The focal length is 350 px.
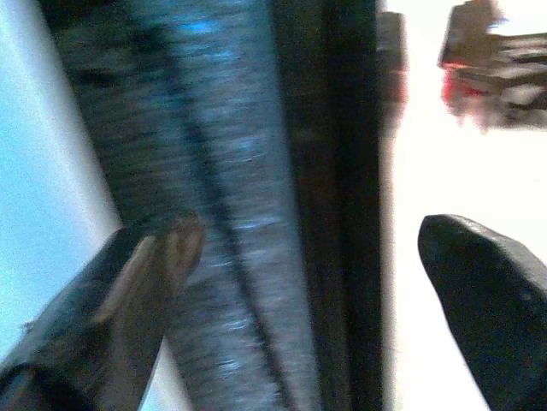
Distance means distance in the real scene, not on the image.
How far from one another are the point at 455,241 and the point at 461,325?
0.020 meters

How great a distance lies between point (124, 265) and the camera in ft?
0.208

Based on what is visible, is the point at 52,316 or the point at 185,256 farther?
the point at 185,256

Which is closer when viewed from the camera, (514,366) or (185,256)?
(514,366)

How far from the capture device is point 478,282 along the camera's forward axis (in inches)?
2.88

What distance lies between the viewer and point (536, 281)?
6.1 centimetres

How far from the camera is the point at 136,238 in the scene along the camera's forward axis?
7.1 centimetres

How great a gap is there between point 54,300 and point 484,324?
0.281 feet

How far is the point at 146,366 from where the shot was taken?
2.72 inches

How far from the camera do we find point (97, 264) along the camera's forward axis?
0.066m

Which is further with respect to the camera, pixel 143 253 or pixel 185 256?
pixel 185 256

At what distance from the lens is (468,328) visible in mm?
78

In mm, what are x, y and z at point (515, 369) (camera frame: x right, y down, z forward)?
(46, 32, 63)

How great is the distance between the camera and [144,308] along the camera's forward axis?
65mm

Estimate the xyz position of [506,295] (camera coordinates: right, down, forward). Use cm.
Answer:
(4.5, 1.9, 6.6)

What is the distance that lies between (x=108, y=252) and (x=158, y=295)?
1.3 centimetres

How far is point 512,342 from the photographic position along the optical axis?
0.211ft

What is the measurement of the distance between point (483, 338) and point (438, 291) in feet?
0.070

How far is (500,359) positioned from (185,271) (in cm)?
7.4

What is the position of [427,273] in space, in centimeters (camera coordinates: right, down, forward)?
(4.8, 2.2, 10.4)

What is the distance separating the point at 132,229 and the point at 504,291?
0.255 ft
